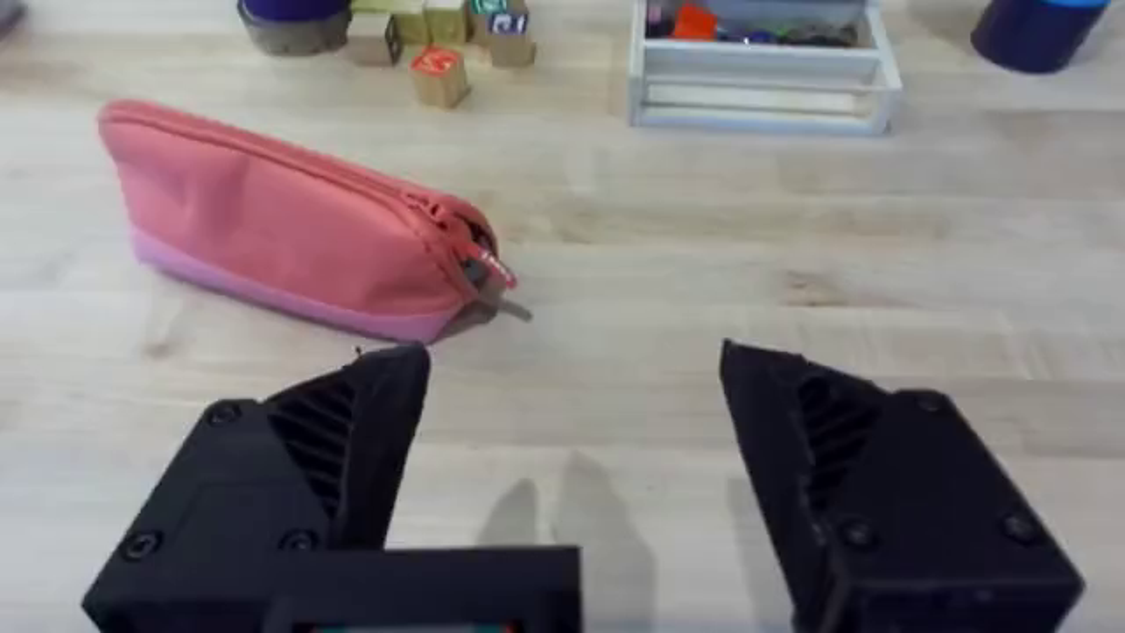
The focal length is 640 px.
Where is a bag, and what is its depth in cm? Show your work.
Pixel: (290, 218)
Edge pixels: (119, 175), (499, 295)
Size in pixels = √((499 - 119)² + (295 - 175)²) = 398 px
Actual size ≈ 22.1 cm
Distance from the camera = focal length · actual size / size in pixels = 640 · 22.1 / 398 = 35.5 cm
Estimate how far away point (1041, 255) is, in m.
0.40
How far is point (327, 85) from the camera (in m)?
0.50
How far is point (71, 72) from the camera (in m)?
0.52
